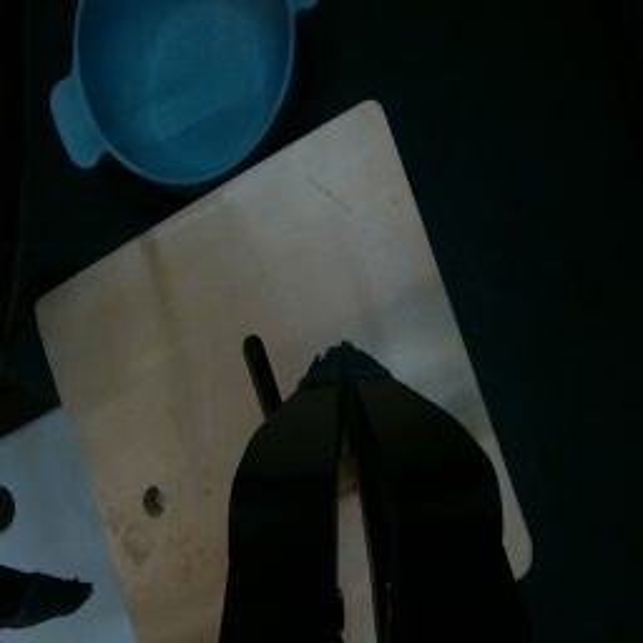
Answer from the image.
Which is closer to the camera if you compare the spot at pixel (443, 378) and the spot at pixel (626, 357)?
(A) the spot at pixel (626, 357)
(B) the spot at pixel (443, 378)
(B)
How far does the spot at pixel (295, 475) lie from the point of view of this shot?
(A) 0.076 m
(B) 0.227 m
(C) 0.132 m
(A)
What distance separates the spot at pixel (385, 224) from the camera?
(A) 0.140 m
(B) 0.206 m
(A)
depth from camera for the spot at pixel (151, 347)
(A) 0.259 m
(B) 0.142 m
(B)
does the spot at pixel (209, 270) sit further than 0.11 m away from the lens
(A) No
(B) Yes
(B)
How far back from the lens is the spot at pixel (239, 247)?
(A) 0.142 m
(B) 0.534 m
(C) 0.275 m
(A)
Can you estimate how far the spot at pixel (209, 270) is from the spot at pixel (385, 224)?
(A) 0.125 m
(B) 0.064 m
(C) 0.246 m
(D) 0.033 m
(B)
